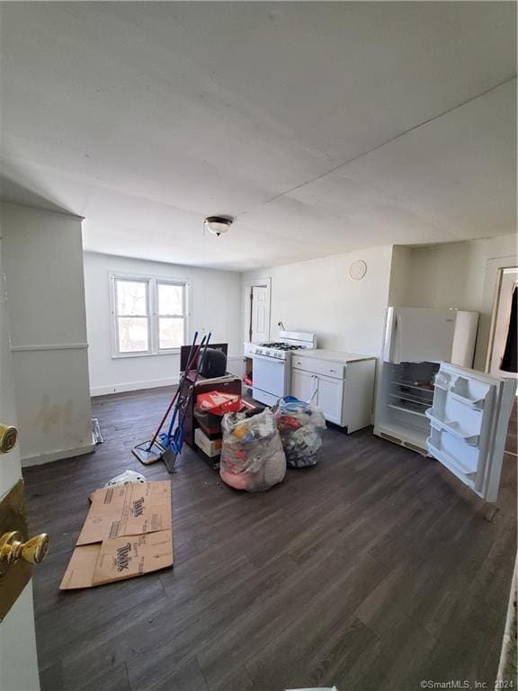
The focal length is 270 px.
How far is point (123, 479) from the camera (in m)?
2.229
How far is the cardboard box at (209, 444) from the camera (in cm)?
250.2
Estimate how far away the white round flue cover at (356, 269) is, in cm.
356.6
